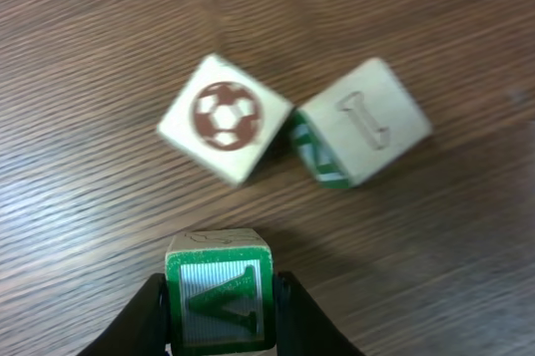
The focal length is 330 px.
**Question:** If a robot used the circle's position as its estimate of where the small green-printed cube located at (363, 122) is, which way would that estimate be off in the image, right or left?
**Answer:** left

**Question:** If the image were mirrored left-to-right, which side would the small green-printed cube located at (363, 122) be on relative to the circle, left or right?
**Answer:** left

